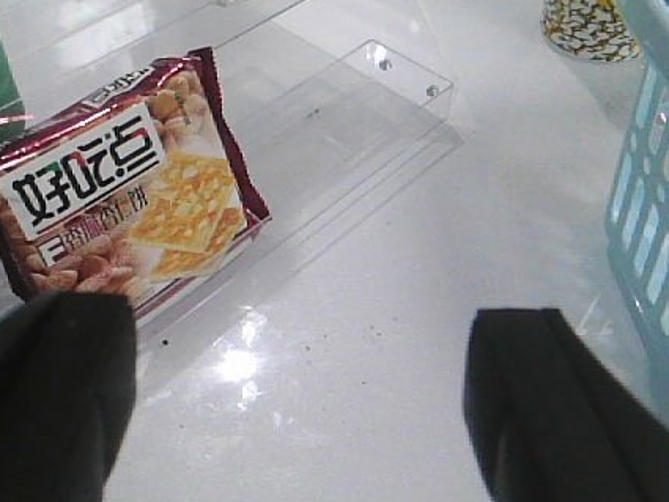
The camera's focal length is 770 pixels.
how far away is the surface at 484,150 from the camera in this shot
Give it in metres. Somewhere near 0.538 m.
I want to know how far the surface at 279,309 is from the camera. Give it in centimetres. I'd estimate 45.0 cm.
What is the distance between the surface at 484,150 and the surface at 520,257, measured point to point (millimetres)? It's about 96 mm.
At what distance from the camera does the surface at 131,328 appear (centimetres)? I'd say 11.1 cm.
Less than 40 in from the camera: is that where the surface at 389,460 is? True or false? True
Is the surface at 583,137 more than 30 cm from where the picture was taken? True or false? True
